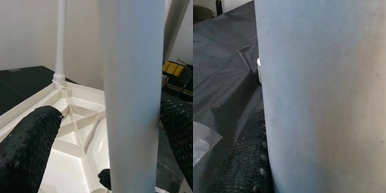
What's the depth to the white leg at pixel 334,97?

5.1 cm.

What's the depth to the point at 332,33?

5.4 cm.

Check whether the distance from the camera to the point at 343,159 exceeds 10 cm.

Nope.

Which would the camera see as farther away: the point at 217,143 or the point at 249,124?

The point at 217,143.

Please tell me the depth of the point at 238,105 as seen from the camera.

29.7 cm.

